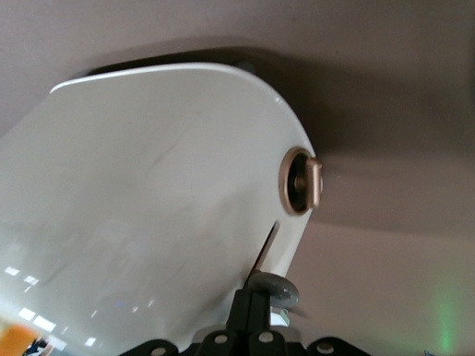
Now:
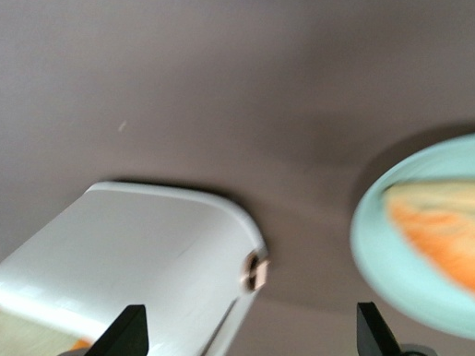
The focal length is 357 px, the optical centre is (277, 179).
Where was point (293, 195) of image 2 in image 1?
[357, 25]
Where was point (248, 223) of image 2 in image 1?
[279, 98]
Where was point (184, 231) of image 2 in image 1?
[164, 120]
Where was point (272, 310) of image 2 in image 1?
[334, 232]
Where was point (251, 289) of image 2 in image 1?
[300, 208]
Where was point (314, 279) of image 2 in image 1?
[399, 183]
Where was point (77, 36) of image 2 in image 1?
out of view
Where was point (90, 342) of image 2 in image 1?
[30, 326]
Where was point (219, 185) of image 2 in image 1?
[222, 41]
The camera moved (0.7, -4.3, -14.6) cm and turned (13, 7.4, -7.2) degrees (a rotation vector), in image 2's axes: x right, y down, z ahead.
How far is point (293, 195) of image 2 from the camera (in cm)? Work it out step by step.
Same point in image 1: (357, 25)
Lens distortion: small
Without the rotation = (357, 25) rotated by (-13, -7.4, 7.2) degrees = (318, 123)
Parallax in y = 123 − 195 = -72 px
Pixels from centre = 123 − 179 = -56 px
Depth = (focal length × move down − pixels from centre × move ahead) / parallax = (357 × (-4.3) − (-56) × (-14.6)) / (-72) = (-1535.1 − 817.6) / (-72) = -2352.7 / (-72) = 32.7 cm
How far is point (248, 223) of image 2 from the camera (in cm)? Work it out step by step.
Same point in image 1: (279, 98)
Lens distortion: small
Without the rotation = (279, 98) rotated by (-13, -7.4, 7.2) degrees = (238, 178)
Parallax in y = 178 − 223 = -45 px
Pixels from centre = 178 − 179 = -1 px
Depth = (focal length × move down − pixels from centre × move ahead) / parallax = (357 × (-4.3) − (-1) × (-14.6)) / (-45) = (-1535.1 − 14.6) / (-45) = -1549.7 / (-45) = 34.4 cm
